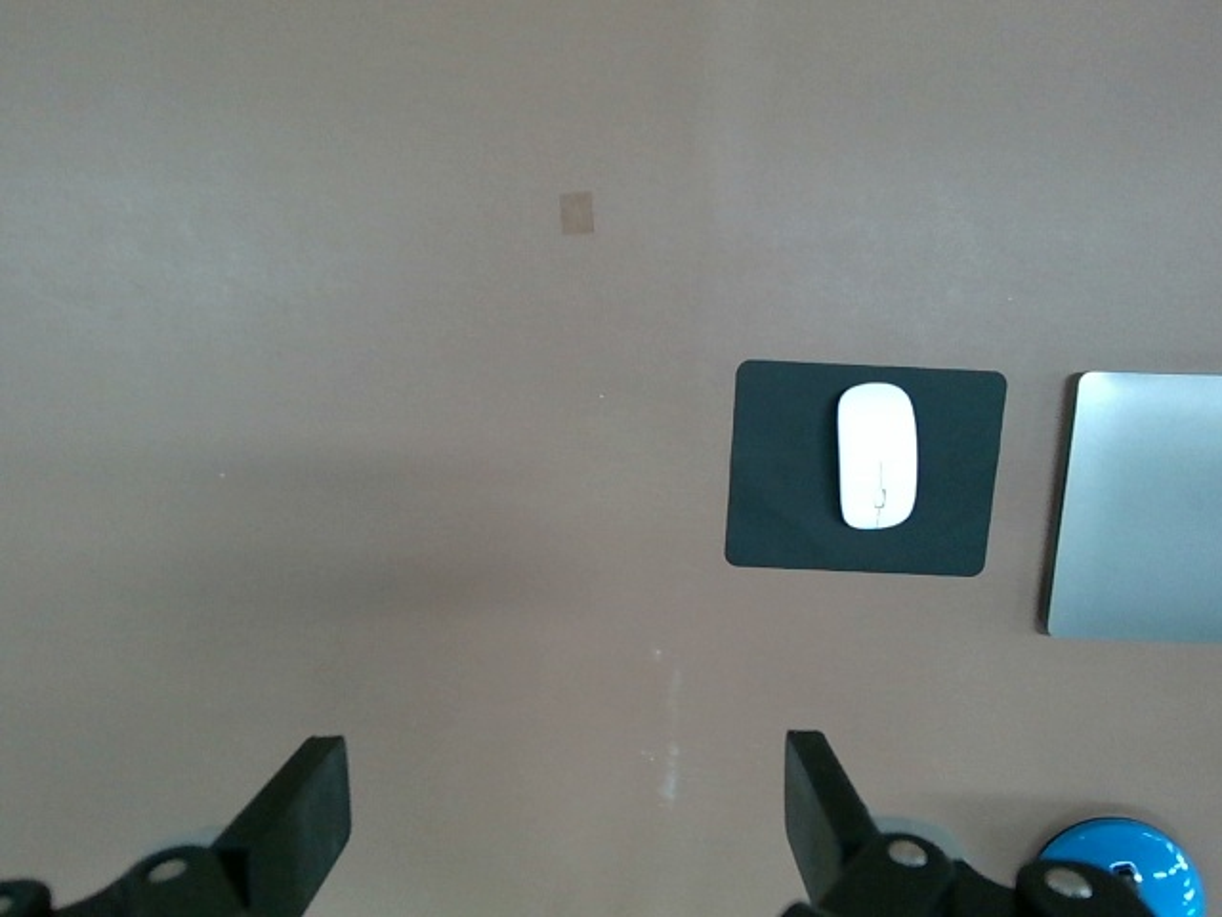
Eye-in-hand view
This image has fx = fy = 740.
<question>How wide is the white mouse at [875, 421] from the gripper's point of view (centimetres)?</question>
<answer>Close to 5.9 cm.</answer>
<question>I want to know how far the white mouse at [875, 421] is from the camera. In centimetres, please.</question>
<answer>About 55.3 cm.</answer>
